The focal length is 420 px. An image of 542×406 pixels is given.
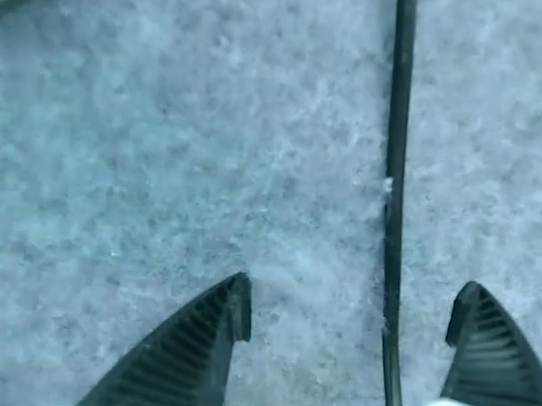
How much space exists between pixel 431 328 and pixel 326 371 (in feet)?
0.116

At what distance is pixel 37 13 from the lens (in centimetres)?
11.7

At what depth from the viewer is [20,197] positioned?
0.409 feet

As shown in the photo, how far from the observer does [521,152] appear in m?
0.121

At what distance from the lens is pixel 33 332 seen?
131mm

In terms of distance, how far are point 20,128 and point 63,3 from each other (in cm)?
3.7

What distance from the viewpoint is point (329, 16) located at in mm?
116

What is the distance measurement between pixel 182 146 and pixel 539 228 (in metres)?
0.109

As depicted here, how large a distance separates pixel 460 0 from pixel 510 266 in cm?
7.9

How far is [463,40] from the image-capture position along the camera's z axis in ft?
0.382

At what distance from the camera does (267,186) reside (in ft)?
0.404

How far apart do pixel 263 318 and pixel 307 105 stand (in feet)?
0.215

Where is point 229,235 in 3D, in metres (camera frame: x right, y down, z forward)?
(-0.012, 0.010, 0.125)

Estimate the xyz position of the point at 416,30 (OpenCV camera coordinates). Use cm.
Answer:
(4.0, -4.8, 11.6)

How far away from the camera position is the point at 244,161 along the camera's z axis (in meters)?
0.122

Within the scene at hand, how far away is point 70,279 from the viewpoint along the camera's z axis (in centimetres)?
12.8

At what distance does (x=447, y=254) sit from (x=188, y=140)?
8.4 cm

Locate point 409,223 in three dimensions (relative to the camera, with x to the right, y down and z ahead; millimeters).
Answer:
(41, 6, 125)
